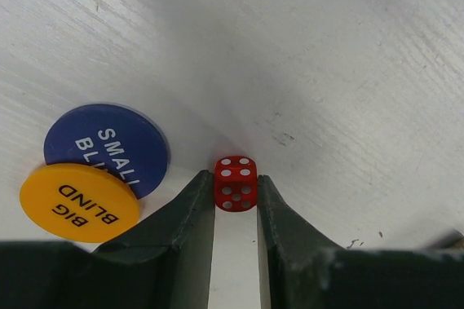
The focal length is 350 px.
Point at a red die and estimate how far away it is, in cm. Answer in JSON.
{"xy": [234, 168], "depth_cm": 14.6}
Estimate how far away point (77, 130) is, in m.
0.13
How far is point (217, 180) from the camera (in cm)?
14.1
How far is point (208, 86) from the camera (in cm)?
13.3
